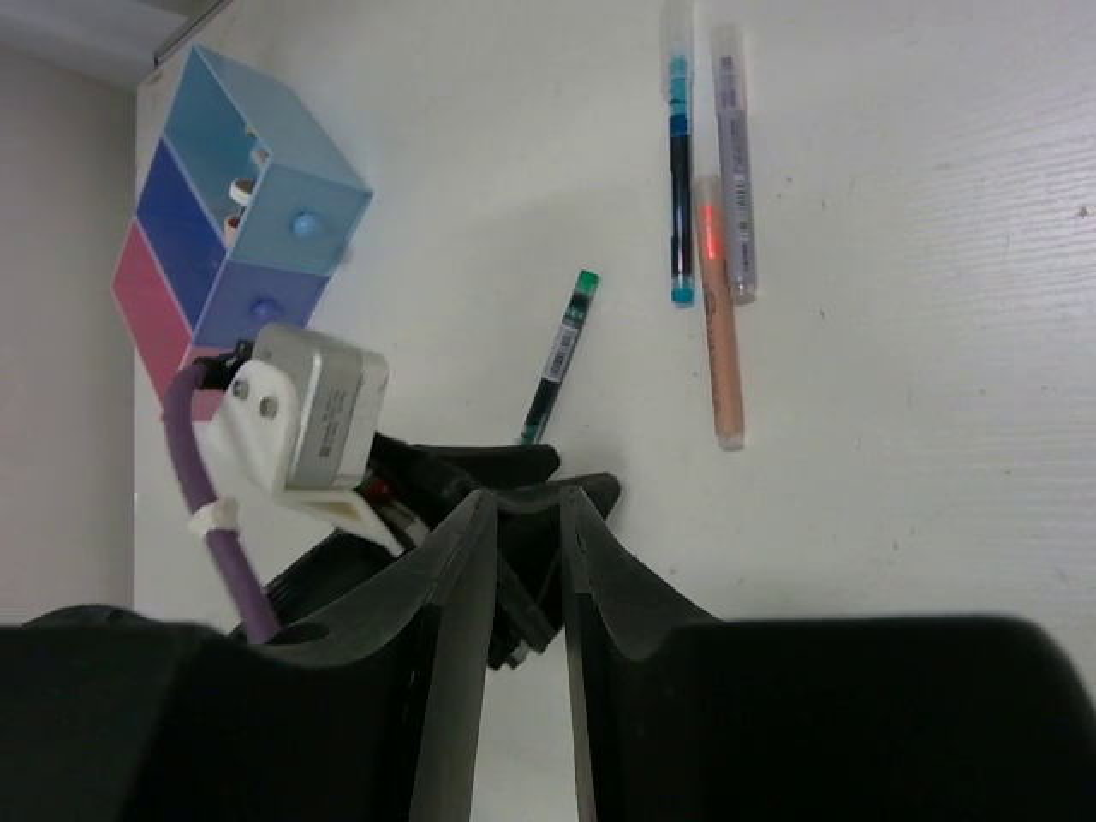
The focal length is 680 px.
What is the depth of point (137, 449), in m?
0.72
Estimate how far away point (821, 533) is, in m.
0.27
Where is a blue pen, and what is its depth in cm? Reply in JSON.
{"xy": [679, 189], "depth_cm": 30.1}
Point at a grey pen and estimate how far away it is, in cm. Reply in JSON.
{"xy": [725, 38], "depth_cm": 29.5}
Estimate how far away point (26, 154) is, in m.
0.73
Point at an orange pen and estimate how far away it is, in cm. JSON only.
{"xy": [709, 213], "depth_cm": 29.2}
